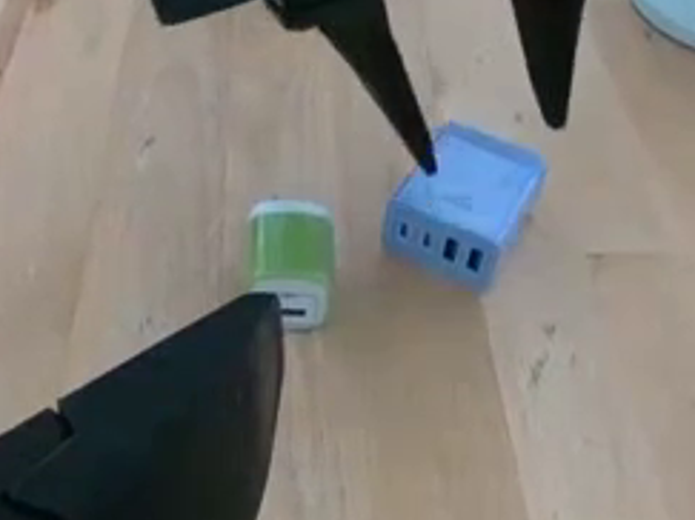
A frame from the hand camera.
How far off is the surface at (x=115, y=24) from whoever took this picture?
Around 16.5 inches.
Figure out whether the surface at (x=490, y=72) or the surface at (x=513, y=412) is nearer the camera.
The surface at (x=513, y=412).
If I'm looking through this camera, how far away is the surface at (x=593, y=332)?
Around 12.9 inches.
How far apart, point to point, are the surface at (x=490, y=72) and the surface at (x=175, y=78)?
Around 5.7 inches.
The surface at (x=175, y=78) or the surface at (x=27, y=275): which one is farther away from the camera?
The surface at (x=175, y=78).
